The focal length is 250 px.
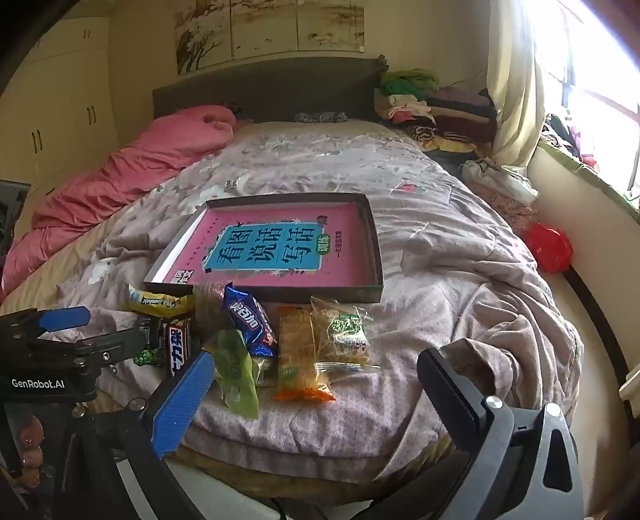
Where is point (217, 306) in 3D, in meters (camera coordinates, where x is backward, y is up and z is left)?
(-0.224, -0.026, 0.097)

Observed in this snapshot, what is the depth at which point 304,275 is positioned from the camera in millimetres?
303

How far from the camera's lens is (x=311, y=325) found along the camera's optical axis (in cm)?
23.0

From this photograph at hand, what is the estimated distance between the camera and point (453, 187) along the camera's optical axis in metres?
0.533

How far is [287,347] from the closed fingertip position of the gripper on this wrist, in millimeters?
98

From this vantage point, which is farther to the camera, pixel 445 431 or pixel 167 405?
pixel 445 431

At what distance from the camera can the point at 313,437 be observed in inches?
6.81

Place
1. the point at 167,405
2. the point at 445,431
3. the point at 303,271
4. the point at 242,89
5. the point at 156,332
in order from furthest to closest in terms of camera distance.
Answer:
the point at 242,89 → the point at 303,271 → the point at 156,332 → the point at 445,431 → the point at 167,405

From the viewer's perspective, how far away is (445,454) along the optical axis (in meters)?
0.159

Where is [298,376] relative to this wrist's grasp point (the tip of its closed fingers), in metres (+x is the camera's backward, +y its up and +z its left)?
(-0.068, -0.045, 0.017)

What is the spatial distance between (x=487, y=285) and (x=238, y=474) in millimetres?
385

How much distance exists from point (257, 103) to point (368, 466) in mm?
2297

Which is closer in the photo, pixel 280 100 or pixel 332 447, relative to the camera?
pixel 332 447

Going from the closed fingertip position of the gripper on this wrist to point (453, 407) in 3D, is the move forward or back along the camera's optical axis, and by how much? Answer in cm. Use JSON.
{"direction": "back", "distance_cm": 5.6}

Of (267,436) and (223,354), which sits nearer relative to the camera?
(267,436)

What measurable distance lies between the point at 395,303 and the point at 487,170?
148.8 cm

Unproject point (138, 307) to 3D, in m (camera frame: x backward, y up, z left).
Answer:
(-0.239, -0.034, 0.216)

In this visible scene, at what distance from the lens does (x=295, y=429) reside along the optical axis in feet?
0.584

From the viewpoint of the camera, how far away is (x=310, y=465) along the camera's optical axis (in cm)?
16.9

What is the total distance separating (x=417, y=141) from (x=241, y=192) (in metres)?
1.367

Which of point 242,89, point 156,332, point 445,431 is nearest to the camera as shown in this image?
point 445,431

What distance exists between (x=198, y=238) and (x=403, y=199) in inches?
15.10

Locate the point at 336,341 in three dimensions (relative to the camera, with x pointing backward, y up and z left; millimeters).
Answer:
(-205, -52, -16)

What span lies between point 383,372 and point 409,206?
336 millimetres

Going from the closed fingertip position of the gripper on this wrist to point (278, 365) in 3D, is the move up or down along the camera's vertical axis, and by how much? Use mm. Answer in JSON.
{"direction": "down", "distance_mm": 40}

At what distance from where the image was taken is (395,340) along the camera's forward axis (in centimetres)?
23.0

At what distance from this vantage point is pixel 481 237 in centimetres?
33.7
